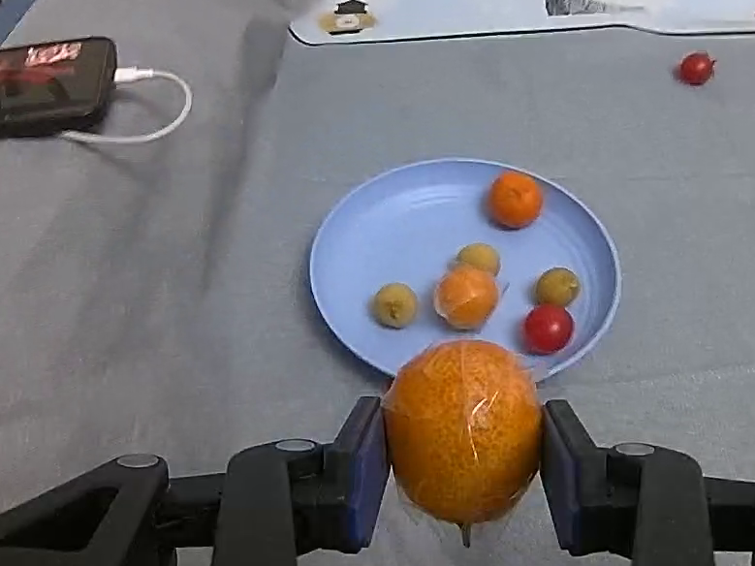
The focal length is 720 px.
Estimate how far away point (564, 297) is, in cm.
44.9
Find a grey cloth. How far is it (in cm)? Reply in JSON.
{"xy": [33, 312], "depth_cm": 27.8}
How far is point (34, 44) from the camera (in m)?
0.362
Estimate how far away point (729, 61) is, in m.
0.675
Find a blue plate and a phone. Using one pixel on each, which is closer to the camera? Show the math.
Blue plate: pixel (399, 225), depth ≈ 50.0 cm
Phone: pixel (39, 89), depth ≈ 33.7 cm
Comparison: 33.7 < 50.0
Answer: phone
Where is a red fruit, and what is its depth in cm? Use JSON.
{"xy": [550, 326], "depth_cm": 42.6}
